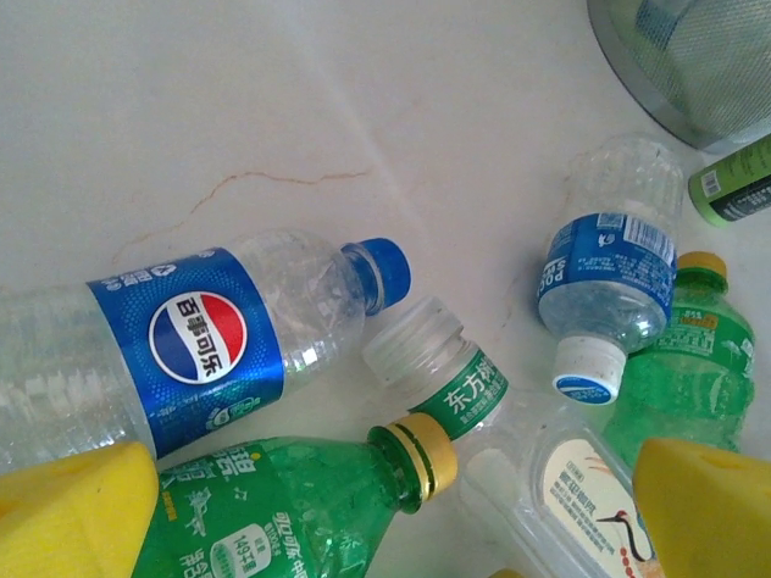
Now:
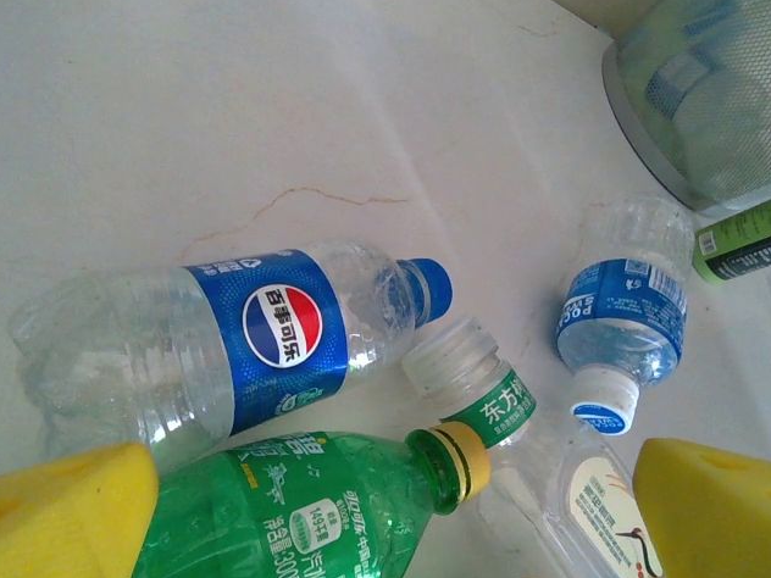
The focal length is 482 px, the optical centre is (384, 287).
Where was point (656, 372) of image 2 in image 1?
[644, 331]
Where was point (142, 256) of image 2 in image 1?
[67, 268]
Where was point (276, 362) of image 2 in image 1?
[194, 379]
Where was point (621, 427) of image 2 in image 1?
[607, 396]
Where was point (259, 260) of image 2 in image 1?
[174, 265]
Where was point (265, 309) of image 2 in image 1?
[176, 322]
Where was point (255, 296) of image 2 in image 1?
[164, 309]
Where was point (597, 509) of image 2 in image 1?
[574, 496]
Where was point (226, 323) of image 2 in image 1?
[129, 344]
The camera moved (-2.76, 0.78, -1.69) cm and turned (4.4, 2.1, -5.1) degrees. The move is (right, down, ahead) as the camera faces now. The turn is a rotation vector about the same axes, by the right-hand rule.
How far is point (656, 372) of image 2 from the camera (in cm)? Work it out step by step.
Same point in image 1: (644, 331)
Lens distortion: small
Without the rotation = (644, 331) rotated by (-4.4, -2.1, 5.1) degrees = (618, 390)
Disparity in x = 618 - 656 = -38 px
Pixels from centre = 618 - 384 = 234 px
Depth = (focal length × move right - pixels from centre × move ahead) / disparity = (482 × (-2.76) - 234 × (-1.69)) / (-38) = (-1330.32 - (-395.46)) / (-38) = -934.86 / (-38) = 24.6 cm
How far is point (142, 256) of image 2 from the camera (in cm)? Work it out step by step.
Same point in image 1: (67, 268)
Lens distortion: small
Without the rotation = (67, 268) rotated by (-4.4, -2.1, 5.1) degrees = (43, 275)
Disparity in x = 43 - 142 = -99 px
Pixels from centre = 43 - 384 = -341 px
Depth = (focal length × move right - pixels from centre × move ahead) / disparity = (482 × (-2.76) - (-341) × (-1.69)) / (-99) = (-1330.32 - 576.29) / (-99) = -1906.61 / (-99) = 19.3 cm
